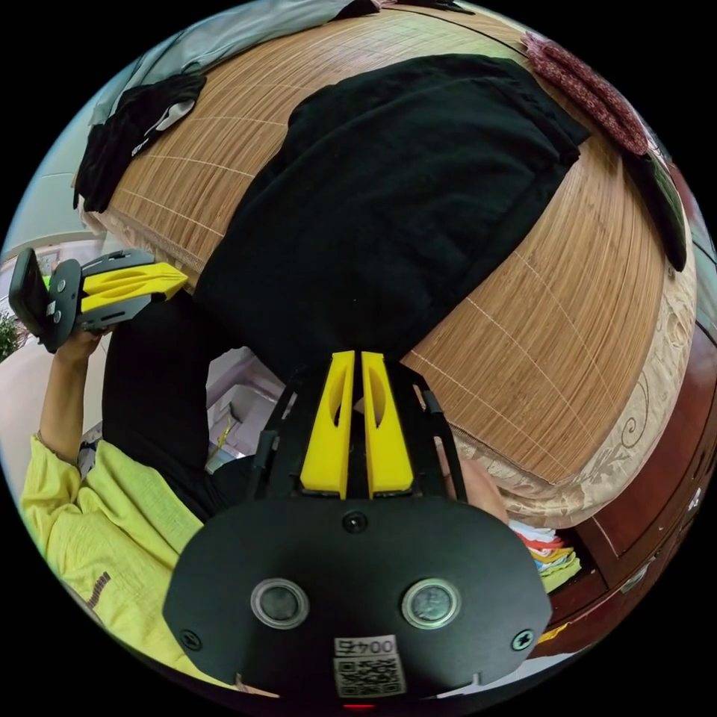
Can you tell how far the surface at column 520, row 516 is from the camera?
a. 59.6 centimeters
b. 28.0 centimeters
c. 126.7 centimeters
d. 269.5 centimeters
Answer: b. 28.0 centimeters
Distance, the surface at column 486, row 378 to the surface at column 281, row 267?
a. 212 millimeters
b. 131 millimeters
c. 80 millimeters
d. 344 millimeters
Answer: a. 212 millimeters
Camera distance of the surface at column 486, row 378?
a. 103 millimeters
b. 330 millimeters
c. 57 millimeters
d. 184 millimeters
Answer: d. 184 millimeters
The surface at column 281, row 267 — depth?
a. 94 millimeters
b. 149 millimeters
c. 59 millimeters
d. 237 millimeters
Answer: b. 149 millimeters
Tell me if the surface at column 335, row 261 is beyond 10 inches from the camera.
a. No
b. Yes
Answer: a. No
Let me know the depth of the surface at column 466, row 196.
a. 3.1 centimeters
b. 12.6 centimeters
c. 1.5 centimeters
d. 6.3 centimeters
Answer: b. 12.6 centimeters
